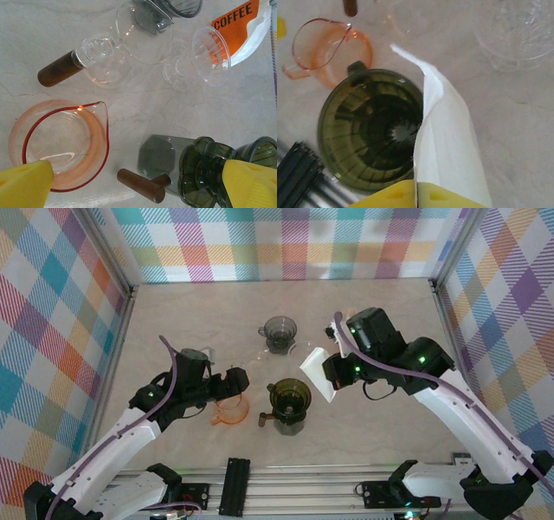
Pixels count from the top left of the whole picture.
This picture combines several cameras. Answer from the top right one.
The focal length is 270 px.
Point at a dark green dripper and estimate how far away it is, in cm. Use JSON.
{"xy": [370, 128], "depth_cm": 28.4}
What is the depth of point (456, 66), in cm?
39.2
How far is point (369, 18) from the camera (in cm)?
44.9
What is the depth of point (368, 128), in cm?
28.1
